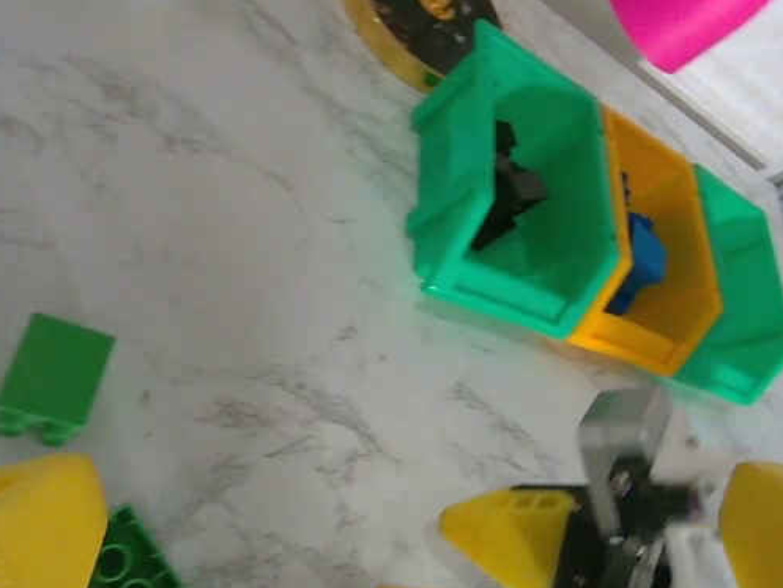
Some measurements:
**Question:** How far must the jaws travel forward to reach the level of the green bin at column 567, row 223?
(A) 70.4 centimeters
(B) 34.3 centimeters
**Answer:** B

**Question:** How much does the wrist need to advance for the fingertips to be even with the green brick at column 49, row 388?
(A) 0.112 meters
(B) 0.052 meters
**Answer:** A

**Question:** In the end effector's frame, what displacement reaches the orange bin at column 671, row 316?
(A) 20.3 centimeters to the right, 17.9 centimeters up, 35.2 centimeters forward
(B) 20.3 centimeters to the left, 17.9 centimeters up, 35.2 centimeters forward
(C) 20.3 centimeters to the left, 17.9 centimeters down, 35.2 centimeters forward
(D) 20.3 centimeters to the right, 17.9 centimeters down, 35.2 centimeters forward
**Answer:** D

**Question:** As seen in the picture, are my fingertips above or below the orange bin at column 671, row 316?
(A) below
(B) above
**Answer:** A

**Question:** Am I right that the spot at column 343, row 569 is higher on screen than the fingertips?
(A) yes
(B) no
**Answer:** B

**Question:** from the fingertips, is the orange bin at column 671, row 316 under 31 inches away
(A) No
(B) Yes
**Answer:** B

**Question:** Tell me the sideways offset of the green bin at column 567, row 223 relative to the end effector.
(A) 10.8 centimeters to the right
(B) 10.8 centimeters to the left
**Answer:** A

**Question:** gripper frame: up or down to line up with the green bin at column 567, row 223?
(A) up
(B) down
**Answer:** B

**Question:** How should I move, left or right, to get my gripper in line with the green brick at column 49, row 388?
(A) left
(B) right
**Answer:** A

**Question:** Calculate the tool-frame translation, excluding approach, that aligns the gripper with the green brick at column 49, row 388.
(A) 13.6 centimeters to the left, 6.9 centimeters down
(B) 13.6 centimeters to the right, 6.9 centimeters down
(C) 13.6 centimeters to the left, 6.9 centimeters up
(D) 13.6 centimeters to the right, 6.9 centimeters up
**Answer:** A

